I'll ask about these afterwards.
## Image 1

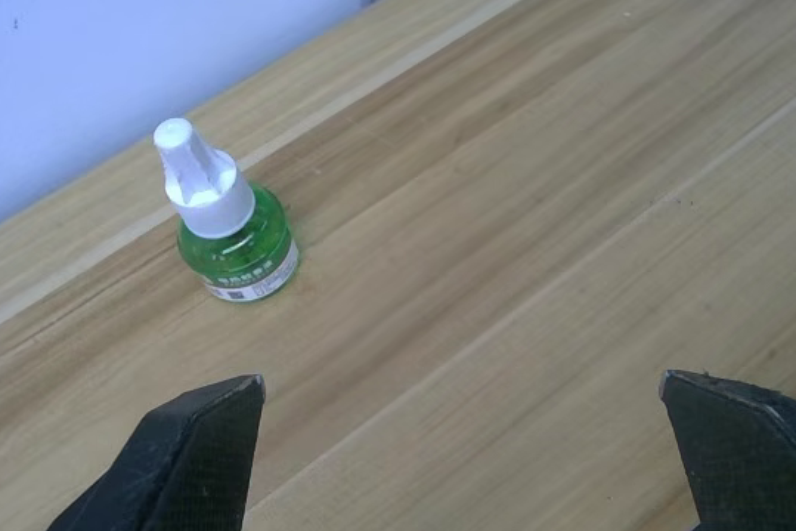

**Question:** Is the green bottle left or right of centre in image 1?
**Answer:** Left

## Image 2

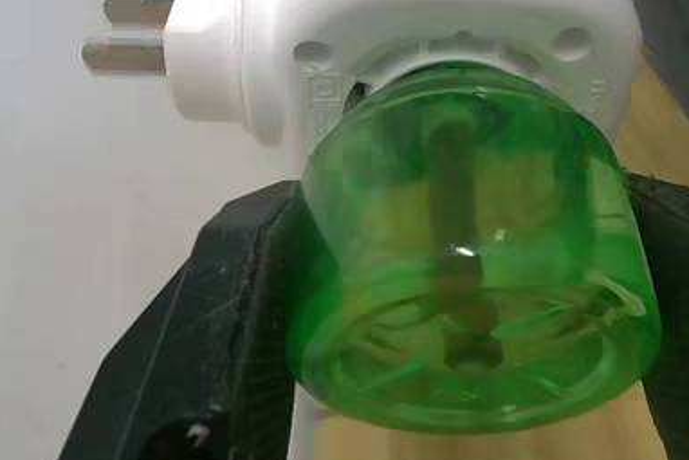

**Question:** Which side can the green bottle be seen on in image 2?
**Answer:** Right

